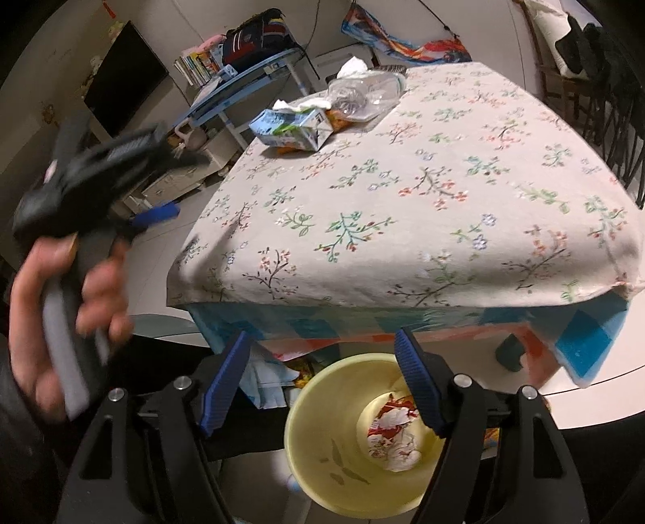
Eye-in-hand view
**the blue carton located at (294, 129) vs the yellow bin located at (323, 456), which is further away**
Farther: the yellow bin

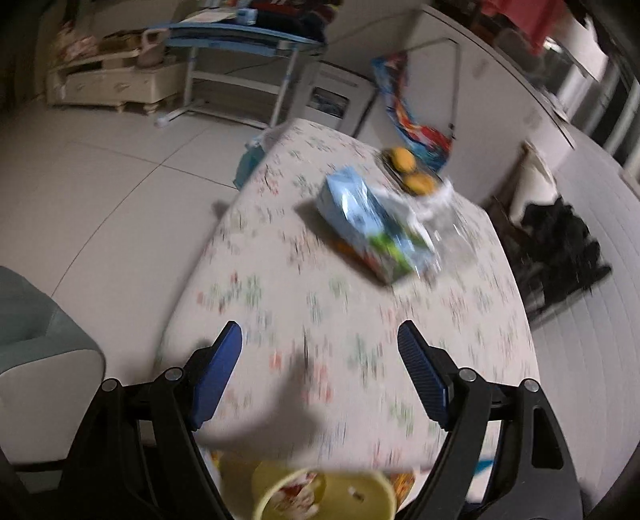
**pixel (470, 245) vs the table located at (304, 305), which is further away**
Farther: pixel (470, 245)

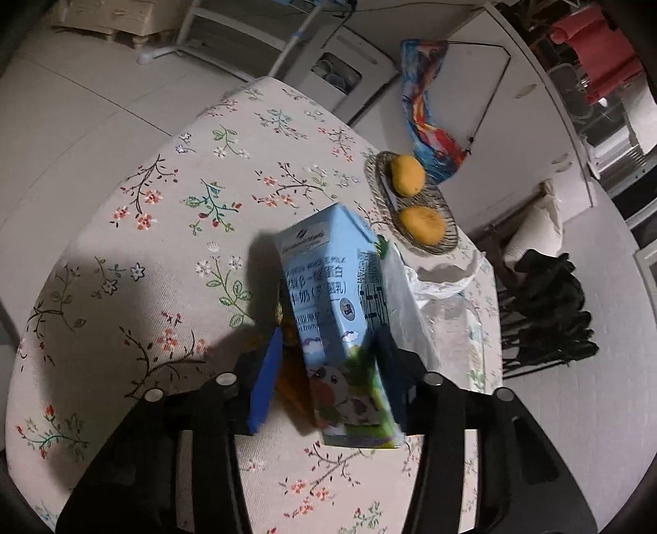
**the orange-brown scrap located at (290, 382) vs pixel (358, 357), which is further away**
Farther: the orange-brown scrap located at (290, 382)

